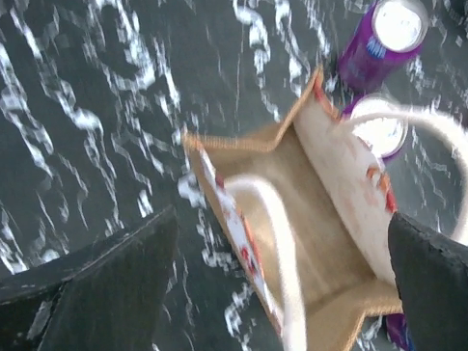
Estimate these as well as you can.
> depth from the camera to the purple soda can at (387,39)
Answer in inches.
About 13.9 in from the camera.
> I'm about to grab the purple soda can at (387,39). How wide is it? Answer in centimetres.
About 5.9 cm, judging by the image.
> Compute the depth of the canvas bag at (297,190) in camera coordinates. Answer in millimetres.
Depth: 437 mm.
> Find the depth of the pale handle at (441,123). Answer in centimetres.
20.8 cm or so.
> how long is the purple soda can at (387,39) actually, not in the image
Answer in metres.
Estimated 0.118 m.
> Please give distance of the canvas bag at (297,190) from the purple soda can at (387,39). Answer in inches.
roughly 7.4 in
